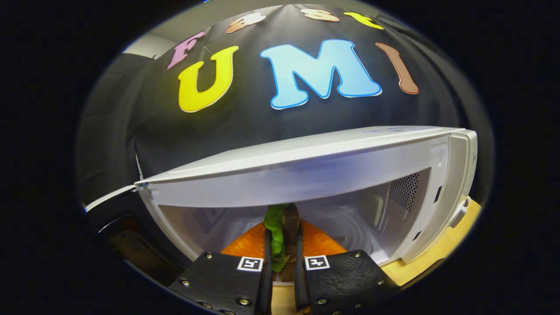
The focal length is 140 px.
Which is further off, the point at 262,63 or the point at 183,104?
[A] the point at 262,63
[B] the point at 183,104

[B]

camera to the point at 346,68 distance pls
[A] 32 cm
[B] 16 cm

[A]

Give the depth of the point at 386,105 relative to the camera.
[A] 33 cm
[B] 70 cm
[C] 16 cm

[A]

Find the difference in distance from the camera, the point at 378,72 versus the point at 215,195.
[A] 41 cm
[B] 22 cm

[B]

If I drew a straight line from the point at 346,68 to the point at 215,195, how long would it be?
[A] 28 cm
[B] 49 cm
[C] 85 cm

[B]

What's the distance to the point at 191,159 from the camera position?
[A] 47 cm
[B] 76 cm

[A]

